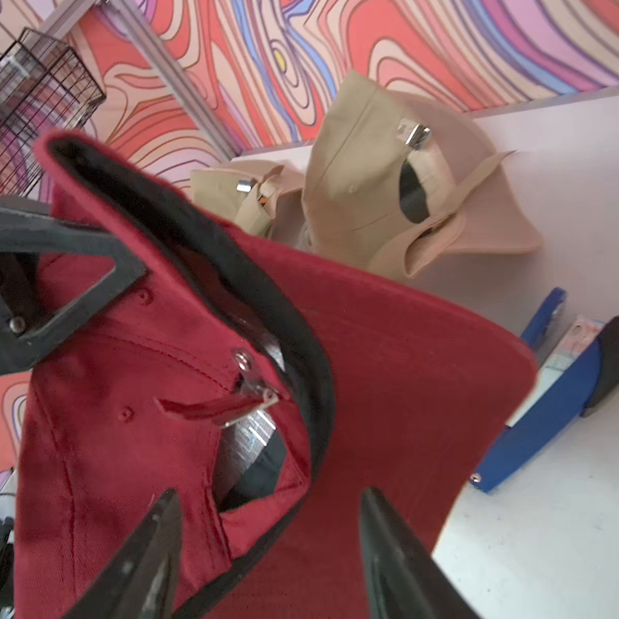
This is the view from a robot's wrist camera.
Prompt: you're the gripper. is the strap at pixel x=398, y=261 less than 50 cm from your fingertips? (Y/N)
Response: Y

